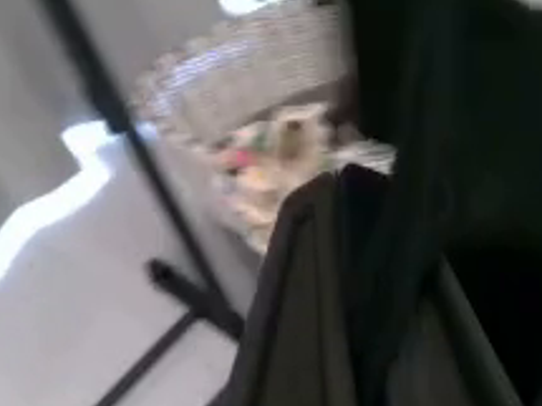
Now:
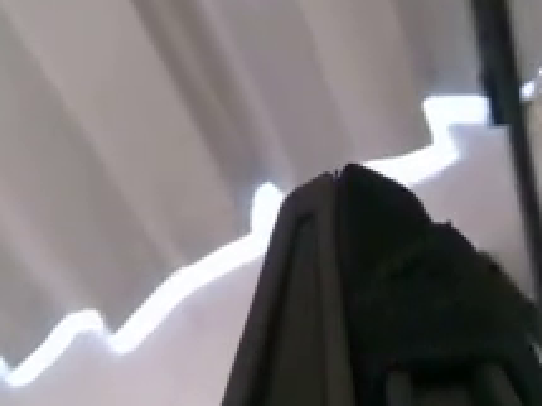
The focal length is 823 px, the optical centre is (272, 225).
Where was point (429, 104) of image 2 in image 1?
[69, 134]
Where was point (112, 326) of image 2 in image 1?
out of view
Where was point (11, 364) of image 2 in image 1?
out of view
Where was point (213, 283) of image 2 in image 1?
out of view
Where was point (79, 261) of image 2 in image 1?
out of view
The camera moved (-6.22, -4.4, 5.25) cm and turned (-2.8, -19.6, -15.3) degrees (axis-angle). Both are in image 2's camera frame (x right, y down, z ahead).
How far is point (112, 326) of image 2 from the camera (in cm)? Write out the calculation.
Match in image 1: out of view, so can't triangulate
Estimated depth: about 140.8 cm
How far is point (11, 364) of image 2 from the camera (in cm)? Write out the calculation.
Match in image 1: out of view, so can't triangulate
Estimated depth: about 141.7 cm
